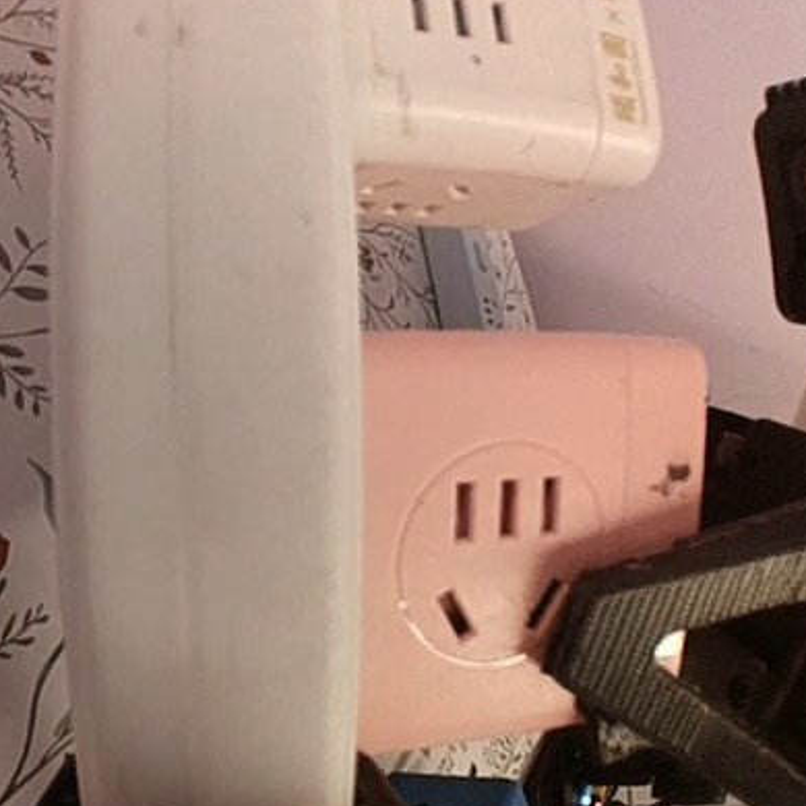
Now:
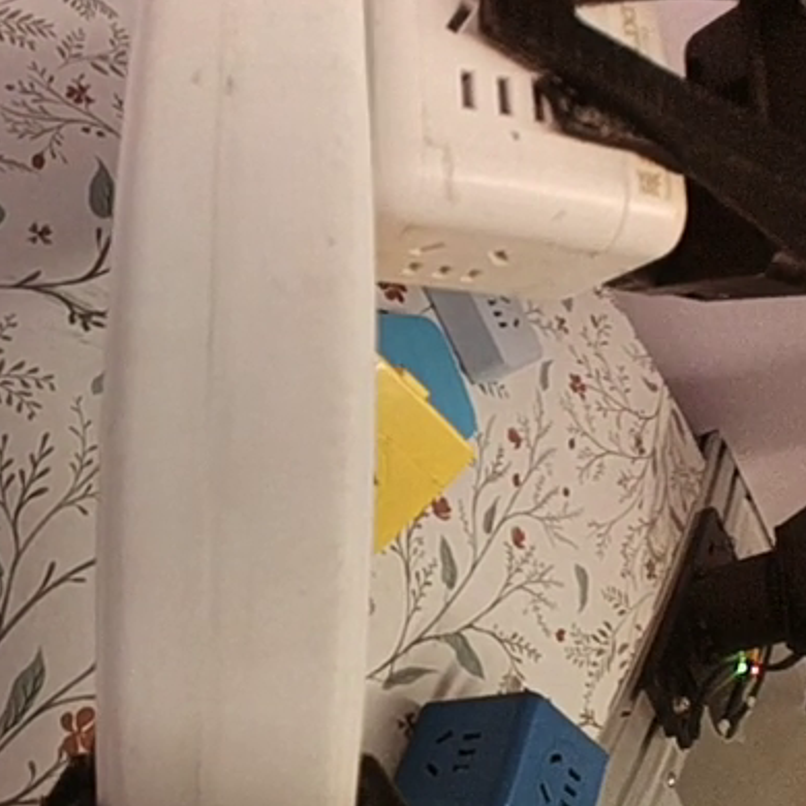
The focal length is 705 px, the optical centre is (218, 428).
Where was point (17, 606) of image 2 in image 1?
hidden
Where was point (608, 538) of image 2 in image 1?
hidden
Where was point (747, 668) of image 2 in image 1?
[591, 802]
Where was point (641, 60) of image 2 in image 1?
moved
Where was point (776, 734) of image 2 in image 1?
out of view
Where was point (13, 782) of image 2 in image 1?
hidden
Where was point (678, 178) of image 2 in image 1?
moved
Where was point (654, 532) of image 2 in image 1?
hidden
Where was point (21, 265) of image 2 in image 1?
hidden
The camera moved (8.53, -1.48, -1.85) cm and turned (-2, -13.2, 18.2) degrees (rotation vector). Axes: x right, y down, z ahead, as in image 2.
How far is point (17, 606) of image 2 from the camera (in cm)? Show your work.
Match in image 1: hidden, so can't triangulate
Depth by eye ~ 20.1 cm
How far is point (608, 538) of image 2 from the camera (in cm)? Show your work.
Match in image 1: hidden, so can't triangulate
Depth by eye ~ 36.7 cm
